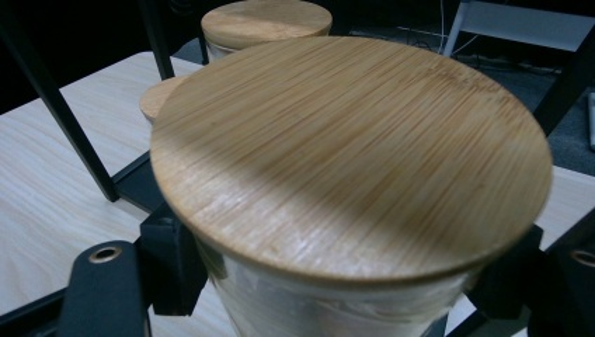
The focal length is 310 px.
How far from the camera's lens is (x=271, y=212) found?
2.15 inches

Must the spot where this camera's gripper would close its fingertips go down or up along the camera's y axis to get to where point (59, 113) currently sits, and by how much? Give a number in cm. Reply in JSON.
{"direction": "up", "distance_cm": 4.6}

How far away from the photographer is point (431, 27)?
1.88 meters

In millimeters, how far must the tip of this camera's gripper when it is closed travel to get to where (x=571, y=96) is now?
126

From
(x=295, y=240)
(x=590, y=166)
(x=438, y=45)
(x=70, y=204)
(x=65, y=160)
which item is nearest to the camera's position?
(x=295, y=240)

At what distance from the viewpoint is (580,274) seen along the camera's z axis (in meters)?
0.06

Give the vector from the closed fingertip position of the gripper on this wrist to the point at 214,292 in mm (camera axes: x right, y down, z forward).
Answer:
(-70, 86, 113)

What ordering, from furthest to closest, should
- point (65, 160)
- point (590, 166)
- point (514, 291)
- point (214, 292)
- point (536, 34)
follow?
1. point (536, 34)
2. point (590, 166)
3. point (65, 160)
4. point (214, 292)
5. point (514, 291)

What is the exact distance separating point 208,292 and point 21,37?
0.666 feet

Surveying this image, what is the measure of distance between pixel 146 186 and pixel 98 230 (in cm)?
5.4

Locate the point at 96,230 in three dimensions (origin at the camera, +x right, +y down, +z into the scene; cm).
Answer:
(-17.6, 5.5, 26.5)

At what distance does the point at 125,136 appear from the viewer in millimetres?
360

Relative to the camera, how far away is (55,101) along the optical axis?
0.21 meters

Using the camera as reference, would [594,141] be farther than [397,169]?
Yes

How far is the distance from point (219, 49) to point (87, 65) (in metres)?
1.18

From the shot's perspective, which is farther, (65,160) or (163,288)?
(65,160)

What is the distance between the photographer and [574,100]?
0.459 ft

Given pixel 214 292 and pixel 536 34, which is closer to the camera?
pixel 214 292

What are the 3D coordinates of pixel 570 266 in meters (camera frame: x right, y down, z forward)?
(0.059, 0.021, 0.066)

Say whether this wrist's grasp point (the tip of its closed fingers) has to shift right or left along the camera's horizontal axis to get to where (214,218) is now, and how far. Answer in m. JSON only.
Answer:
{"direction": "left", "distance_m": 0.024}

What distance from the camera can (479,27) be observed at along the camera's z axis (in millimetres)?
1526

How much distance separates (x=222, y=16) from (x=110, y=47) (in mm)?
1209

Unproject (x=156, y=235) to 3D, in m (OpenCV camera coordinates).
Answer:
(-0.035, 0.017, 0.076)

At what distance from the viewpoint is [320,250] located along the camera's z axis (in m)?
0.05

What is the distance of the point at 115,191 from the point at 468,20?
1.79 m

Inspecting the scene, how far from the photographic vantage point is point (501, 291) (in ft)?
0.25

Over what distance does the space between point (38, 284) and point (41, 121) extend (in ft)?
0.81
